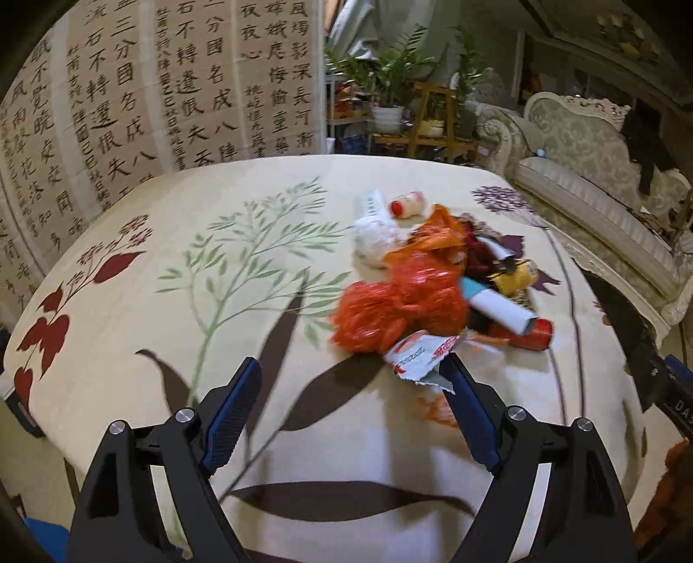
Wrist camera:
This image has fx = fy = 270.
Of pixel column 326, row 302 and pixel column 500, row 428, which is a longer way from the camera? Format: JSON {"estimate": "pixel column 326, row 302"}
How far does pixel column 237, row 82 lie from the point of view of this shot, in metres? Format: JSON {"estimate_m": 0.633}
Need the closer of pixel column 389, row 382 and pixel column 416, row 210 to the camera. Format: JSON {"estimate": "pixel column 389, row 382"}
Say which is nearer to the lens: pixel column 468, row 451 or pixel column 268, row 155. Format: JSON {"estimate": "pixel column 468, row 451"}
